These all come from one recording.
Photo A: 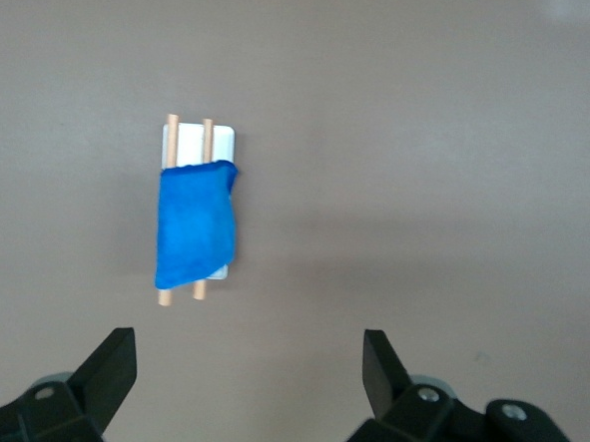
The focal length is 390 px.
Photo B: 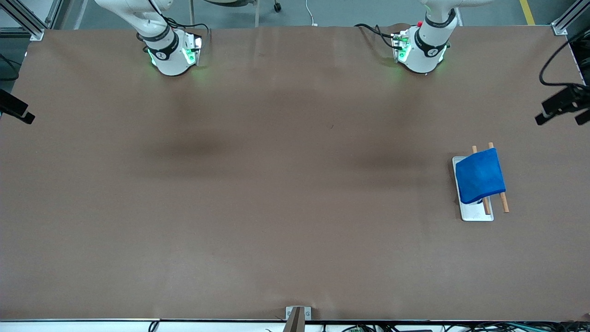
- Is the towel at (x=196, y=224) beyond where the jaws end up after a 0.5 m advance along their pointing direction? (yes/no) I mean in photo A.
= No.
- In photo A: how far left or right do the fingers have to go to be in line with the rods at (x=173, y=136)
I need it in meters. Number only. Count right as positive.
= -0.111
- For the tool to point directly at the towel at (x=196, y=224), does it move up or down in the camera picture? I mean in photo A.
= up
